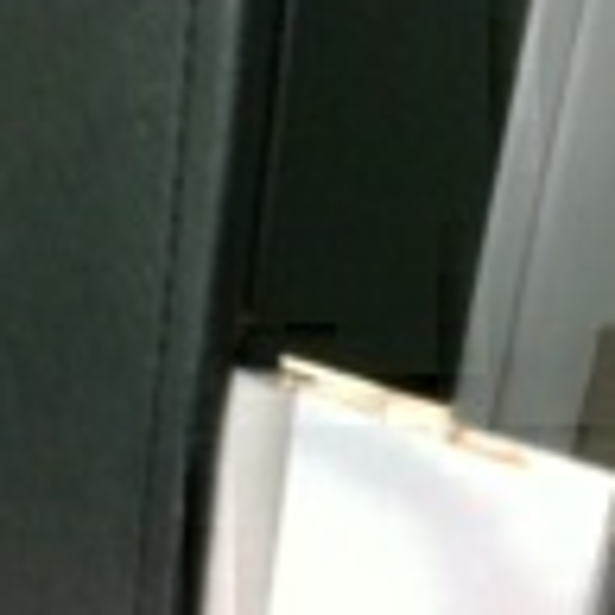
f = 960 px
Determine the distance from the spot at pixel <485, 136> to the small white tag near <408, 535>.
A. 10 inches
B. 21 inches
C. 2 inches
D. 5 inches
C
For this image, determine the depth of the small white tag near <408, 535>.
A. 3 inches
B. 2 inches
A
Where along the depth axis is the spot at pixel <136, 478>, counting from the camera?
A. 4 inches
B. 15 inches
C. 2 inches
D. 8 inches
A
Need depth of the spot at pixel <485, 136> from the camera.
A. 3 inches
B. 5 inches
B
Estimate the true distance between the spot at pixel <383, 174> and the spot at pixel <168, 250>. Round it.
1 inch
Can you tell me whether the spot at pixel <41, 28> or the spot at pixel <389, 573> is closer to the camera?
A. the spot at pixel <389, 573>
B. the spot at pixel <41, 28>
A
Depth estimate for the spot at pixel <168, 250>, please.
A. 4 inches
B. 2 inches
A
Find the distance between the spot at pixel <446, 282> and the camera.
A. 5 inches
B. 3 inches
A
